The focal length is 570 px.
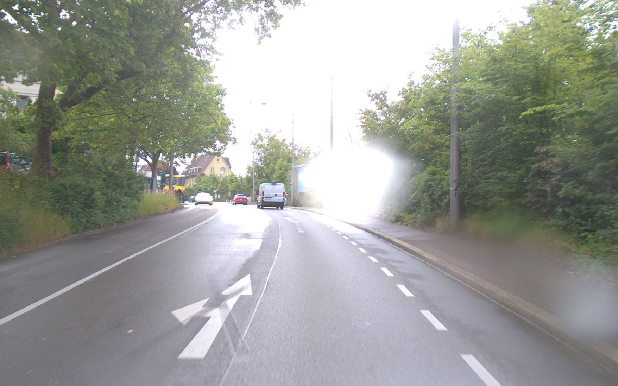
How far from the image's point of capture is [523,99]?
531 inches

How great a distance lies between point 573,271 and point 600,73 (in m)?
3.44

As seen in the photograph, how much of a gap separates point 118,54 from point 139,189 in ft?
29.1

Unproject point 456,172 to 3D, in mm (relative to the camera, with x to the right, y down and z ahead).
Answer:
(4538, -586, 17434)

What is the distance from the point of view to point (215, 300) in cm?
775

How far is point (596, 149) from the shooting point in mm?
9990

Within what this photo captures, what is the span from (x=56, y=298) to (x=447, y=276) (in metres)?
6.46

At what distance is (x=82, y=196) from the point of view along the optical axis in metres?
19.1

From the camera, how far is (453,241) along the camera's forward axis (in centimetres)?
1541

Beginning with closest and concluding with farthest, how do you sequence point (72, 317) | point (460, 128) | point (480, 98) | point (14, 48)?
point (72, 317)
point (14, 48)
point (480, 98)
point (460, 128)

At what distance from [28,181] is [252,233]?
7.52 meters

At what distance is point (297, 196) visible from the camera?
216 ft

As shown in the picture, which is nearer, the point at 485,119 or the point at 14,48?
the point at 14,48

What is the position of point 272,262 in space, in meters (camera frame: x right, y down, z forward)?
(-0.74, 1.34, 11.52)

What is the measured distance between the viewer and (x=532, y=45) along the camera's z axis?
13.2 m

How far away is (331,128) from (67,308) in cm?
3865

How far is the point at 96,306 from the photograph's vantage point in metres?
7.24

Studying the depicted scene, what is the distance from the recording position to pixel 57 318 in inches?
262

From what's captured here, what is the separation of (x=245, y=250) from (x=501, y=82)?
26.2ft

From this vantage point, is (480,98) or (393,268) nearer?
(393,268)

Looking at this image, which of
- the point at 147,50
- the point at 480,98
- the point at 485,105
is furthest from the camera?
the point at 147,50

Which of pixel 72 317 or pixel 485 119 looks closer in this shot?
pixel 72 317

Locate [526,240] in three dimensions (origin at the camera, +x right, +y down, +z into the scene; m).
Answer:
(4.84, 1.00, 12.60)
